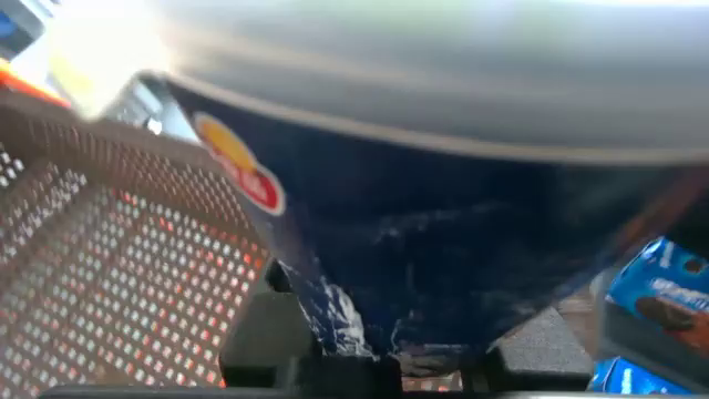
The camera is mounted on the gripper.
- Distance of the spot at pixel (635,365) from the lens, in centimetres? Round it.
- approx. 40 cm
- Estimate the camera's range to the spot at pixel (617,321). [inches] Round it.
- approx. 18 in
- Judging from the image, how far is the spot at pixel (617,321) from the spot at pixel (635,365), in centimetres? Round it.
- approx. 7 cm
